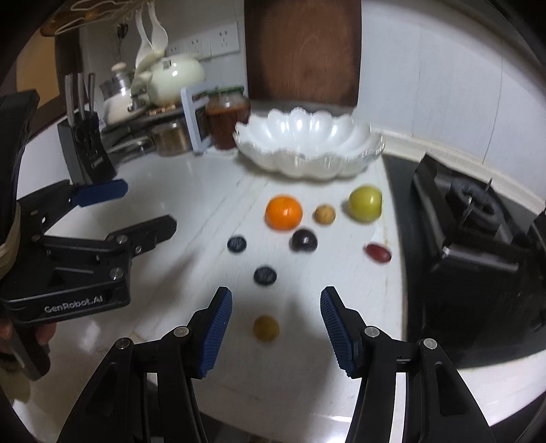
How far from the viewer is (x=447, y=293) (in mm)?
174

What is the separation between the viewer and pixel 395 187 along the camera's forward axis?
319mm

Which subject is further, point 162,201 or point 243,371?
point 162,201

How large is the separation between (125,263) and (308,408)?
0.542ft

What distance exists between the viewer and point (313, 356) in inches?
6.15

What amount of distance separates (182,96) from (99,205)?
0.989 ft

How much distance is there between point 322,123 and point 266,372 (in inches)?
19.73

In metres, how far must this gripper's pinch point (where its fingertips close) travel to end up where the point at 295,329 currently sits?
0.07

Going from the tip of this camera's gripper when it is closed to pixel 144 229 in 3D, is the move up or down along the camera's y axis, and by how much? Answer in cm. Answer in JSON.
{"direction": "up", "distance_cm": 4.0}

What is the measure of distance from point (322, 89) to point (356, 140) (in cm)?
14.4

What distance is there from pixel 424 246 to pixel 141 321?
0.35 metres

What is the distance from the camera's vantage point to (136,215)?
1.012ft

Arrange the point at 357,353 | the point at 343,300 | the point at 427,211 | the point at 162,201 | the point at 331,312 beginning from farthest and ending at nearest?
the point at 162,201, the point at 427,211, the point at 343,300, the point at 331,312, the point at 357,353

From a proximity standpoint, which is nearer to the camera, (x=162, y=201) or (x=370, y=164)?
(x=162, y=201)

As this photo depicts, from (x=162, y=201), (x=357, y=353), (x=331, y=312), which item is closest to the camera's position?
(x=357, y=353)

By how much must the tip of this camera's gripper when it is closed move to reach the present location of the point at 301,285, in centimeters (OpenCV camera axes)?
(2.5, 1.5, 7.9)

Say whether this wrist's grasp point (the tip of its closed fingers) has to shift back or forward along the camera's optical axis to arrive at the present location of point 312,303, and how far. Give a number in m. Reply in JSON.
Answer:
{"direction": "forward", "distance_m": 0.064}

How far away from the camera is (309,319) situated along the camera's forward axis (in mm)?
182

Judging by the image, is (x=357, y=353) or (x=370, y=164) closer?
(x=357, y=353)

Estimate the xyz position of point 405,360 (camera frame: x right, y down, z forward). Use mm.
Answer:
(51, 50, 60)

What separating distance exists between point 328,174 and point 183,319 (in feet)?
0.88

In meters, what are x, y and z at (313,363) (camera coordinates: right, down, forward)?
(0.032, 0.109, 0.153)

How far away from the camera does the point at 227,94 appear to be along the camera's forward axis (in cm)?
35.9

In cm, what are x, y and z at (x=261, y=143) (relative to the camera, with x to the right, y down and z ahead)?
(-3.1, -19.3, 41.7)

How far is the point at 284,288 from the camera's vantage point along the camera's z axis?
8.11 inches

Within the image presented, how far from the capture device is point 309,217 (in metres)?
0.28

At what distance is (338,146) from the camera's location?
1.399 feet
